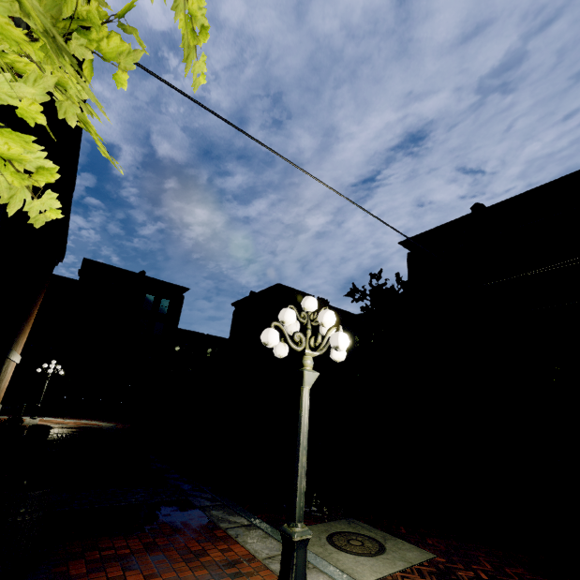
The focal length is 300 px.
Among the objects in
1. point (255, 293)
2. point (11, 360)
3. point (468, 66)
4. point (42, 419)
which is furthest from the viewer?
point (468, 66)

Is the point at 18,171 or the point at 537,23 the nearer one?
the point at 18,171

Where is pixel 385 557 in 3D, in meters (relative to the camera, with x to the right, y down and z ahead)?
(1.63, 4.60, 5.20)

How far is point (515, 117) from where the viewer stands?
247ft

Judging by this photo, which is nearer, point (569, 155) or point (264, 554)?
point (264, 554)

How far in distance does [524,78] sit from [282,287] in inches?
3353

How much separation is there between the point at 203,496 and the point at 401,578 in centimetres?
454

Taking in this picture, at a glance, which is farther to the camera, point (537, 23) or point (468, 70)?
point (468, 70)

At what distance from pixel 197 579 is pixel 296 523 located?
1762mm

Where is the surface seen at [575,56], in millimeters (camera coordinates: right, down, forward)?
(61910, -50651, 65234)

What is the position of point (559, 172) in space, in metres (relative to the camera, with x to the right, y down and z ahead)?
(63.06, -27.44, 70.56)

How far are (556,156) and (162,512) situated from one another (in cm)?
9852

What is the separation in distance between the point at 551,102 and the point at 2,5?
4005 inches

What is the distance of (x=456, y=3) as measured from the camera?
251 ft

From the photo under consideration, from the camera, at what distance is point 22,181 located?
105 cm

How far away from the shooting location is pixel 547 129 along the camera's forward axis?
7114 centimetres

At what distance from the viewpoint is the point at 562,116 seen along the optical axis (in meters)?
68.8

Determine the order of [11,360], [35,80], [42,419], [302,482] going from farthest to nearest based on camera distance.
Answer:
[42,419] > [11,360] > [302,482] > [35,80]

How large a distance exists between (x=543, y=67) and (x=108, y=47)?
103481 millimetres

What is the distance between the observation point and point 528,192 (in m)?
17.7

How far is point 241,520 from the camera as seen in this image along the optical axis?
5.90m

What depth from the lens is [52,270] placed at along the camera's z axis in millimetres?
18570

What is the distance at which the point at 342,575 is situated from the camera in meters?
4.24
